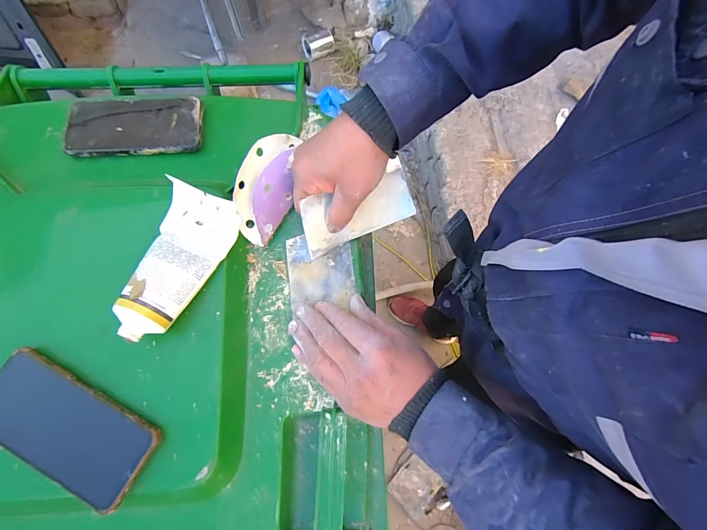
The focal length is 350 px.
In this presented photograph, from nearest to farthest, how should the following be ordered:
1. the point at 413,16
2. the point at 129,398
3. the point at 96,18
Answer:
the point at 129,398
the point at 413,16
the point at 96,18

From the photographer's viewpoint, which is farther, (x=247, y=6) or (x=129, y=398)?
(x=247, y=6)

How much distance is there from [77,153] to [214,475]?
15.75 inches

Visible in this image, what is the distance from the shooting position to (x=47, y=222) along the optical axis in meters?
0.39

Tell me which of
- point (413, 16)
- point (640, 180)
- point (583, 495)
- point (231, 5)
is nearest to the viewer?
point (640, 180)

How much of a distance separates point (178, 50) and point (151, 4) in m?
0.34

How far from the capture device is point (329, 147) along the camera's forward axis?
1.070 ft

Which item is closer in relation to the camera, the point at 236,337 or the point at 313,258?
the point at 236,337

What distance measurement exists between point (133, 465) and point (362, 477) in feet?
0.73

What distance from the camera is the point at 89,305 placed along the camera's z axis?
1.175 ft

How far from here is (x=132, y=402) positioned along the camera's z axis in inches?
13.13

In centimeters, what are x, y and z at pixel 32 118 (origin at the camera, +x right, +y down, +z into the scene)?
(-40.8, -18.6, 44.5)

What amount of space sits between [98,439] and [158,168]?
0.951 feet

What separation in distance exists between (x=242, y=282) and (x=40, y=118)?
35.1cm

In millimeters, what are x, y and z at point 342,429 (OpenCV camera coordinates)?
(-11, 165, 350)

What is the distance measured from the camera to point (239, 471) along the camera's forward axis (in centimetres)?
34.5

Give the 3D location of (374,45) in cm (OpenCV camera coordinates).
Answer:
(10.2, -107.9, 171.6)

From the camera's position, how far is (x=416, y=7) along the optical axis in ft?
4.63

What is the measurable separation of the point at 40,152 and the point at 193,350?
323mm

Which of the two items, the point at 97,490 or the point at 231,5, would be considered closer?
the point at 97,490

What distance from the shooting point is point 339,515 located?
336 mm

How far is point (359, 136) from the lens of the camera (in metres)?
0.32

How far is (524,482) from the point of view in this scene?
28.2 cm
